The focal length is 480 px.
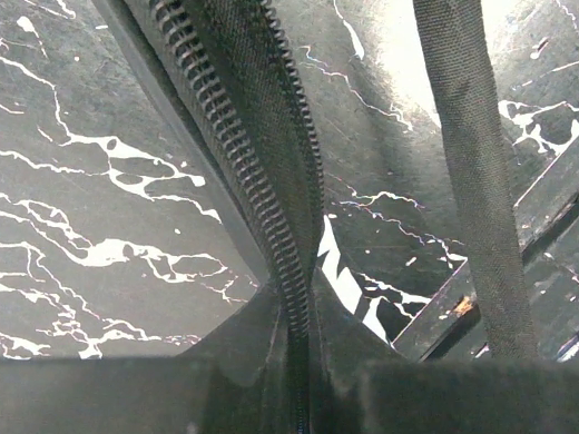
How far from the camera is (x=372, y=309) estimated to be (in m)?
0.29

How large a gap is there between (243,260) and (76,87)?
12.4 centimetres

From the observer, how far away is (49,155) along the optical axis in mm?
253

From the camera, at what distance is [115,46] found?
0.23 meters

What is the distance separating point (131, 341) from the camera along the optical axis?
299 mm

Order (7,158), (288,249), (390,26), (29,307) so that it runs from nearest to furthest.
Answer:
(288,249), (390,26), (7,158), (29,307)

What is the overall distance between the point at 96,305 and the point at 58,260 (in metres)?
0.03

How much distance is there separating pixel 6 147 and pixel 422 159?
0.708 feet

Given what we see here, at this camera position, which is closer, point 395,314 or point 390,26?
point 390,26

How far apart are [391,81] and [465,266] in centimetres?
11.8

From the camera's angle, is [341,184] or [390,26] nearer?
[390,26]

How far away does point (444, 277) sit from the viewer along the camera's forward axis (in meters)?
0.28

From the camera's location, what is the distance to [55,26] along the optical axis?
8.98 inches

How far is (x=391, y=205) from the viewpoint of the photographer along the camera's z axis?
263 mm

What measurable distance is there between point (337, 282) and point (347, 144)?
8.2 cm

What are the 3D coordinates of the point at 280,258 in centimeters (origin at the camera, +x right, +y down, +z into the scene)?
(-0.2, 0.9, 9.9)

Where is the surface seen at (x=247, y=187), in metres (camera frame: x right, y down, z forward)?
(-0.008, -0.006, 0.091)

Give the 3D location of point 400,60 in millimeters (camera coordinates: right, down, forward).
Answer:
(54, -76, 232)

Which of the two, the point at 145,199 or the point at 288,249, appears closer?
the point at 288,249

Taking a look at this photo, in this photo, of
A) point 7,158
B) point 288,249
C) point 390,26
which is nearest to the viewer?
point 288,249

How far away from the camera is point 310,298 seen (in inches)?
4.26

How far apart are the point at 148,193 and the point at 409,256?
0.15 metres

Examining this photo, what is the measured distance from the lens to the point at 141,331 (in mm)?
297
